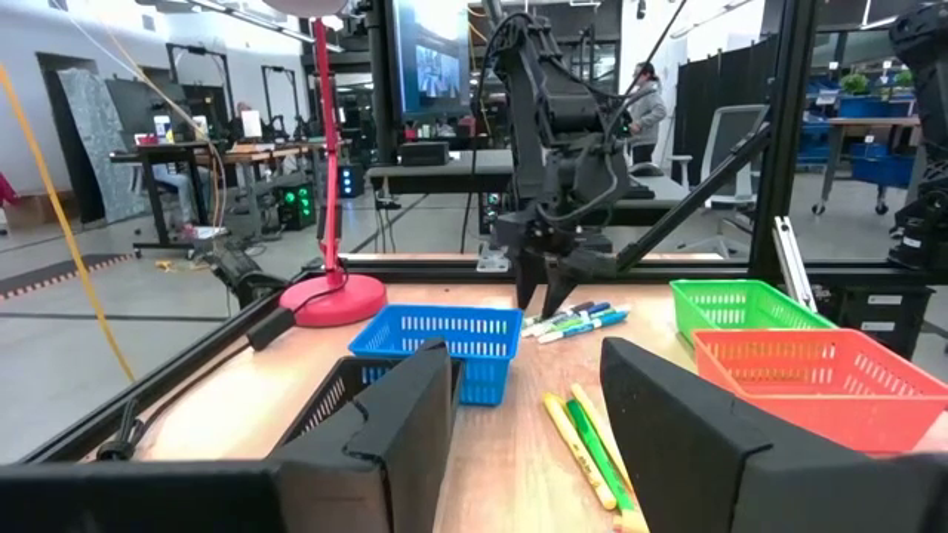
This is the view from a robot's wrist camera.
Which one's closer to the fingers, the blue tray at (479, 330) or the green marker at (584, 428)?
a: the green marker b: the blue tray
a: the green marker
